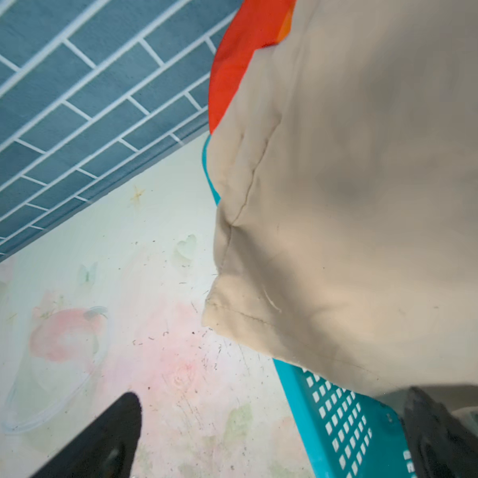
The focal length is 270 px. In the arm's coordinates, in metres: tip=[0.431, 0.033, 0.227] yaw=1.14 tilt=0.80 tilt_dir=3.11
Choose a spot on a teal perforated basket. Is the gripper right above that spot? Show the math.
Teal perforated basket: pixel (349, 429)
Going straight down, the gripper lands at: (338, 347)
Error right in the image ≈ 0.014 m
Error up in the image ≈ -0.051 m
Image right, in the arm's axes = (cos(yaw), sin(yaw)) = (cos(1.14), sin(1.14)) = (0.418, 0.909)
Image up, in the arm's axes = (-sin(yaw), cos(yaw)) = (-0.909, 0.418)
Move = error right × image right + error up × image up = 0.014 × (0.418, 0.909) + (-0.051) × (-0.909, 0.418) = (0.052, -0.009) m
New position = tip + move = (0.431, 0.033) + (0.052, -0.009) = (0.483, 0.024) m
Distance to move = √(0.052² + (-0.009)²) = 0.053 m
Lined up (within 0.02 m)? 0.053 ≥ 0.02, so no
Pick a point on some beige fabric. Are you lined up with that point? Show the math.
Beige fabric: pixel (426, 146)
Going straight down, the gripper lands at: (338, 347)
Error right in the image ≈ 0.078 m
Error up in the image ≈ 0.120 m
Image right, in the arm's axes = (cos(yaw), sin(yaw)) = (cos(1.14), sin(1.14)) = (0.418, 0.909)
Image up, in the arm's axes = (-sin(yaw), cos(yaw)) = (-0.909, 0.418)
Move = error right × image right + error up × image up = 0.078 × (0.418, 0.909) + 0.120 × (-0.909, 0.418) = (-0.076, 0.121) m
New position = tip + move = (0.431, 0.033) + (-0.076, 0.121) = (0.355, 0.154) m
Distance to move = √((-0.076)² + 0.121²) = 0.143 m
Lined up (within 0.02 m)? 0.143 ≥ 0.02, so no
